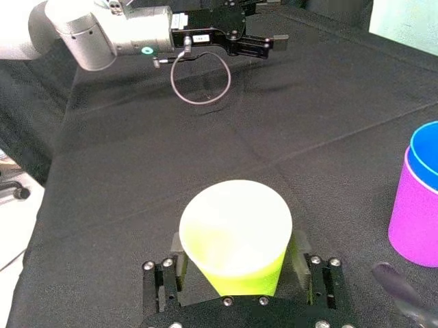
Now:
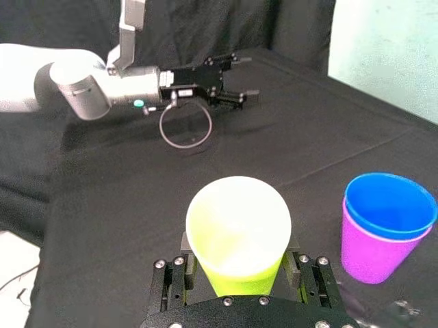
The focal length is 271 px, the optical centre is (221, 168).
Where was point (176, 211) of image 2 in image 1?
[186, 173]
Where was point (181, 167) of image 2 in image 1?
[195, 126]
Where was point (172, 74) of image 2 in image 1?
[186, 16]
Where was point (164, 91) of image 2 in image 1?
[176, 35]
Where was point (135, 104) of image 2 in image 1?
[144, 51]
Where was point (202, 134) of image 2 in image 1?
[220, 92]
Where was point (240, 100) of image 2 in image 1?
[266, 46]
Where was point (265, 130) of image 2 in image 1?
[293, 88]
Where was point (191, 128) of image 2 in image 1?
[207, 86]
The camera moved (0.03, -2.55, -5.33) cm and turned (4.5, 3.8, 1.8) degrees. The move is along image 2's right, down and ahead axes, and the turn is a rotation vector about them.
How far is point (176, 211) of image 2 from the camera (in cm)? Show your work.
In image 1: (186, 173)
Lens distortion: small
With the camera's turn undone = (186, 173) rotated by (-4.5, -3.8, -1.8) degrees = (168, 196)
Parallax in y = 196 − 211 = -15 px
Pixels from centre = 196 − 168 = 28 px
Depth = (focal length × move down − pixels from centre × move ahead) / parallax = (271 × (-2.55) − 28 × (-5.33)) / (-15) = (-691.05 − (-149.24)) / (-15) = -541.81 / (-15) = 36.1 cm
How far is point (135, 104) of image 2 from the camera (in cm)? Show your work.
In image 1: (144, 51)
Lens distortion: small
With the camera's turn undone = (144, 51) rotated by (-4.5, -3.8, -1.8) degrees = (124, 76)
Parallax in y = 76 − 104 = -28 px
Pixels from centre = 76 − 168 = -92 px
Depth = (focal length × move down − pixels from centre × move ahead) / parallax = (271 × (-2.55) − (-92) × (-5.33)) / (-28) = (-691.05 − 490.36) / (-28) = -1181.41 / (-28) = 42.2 cm
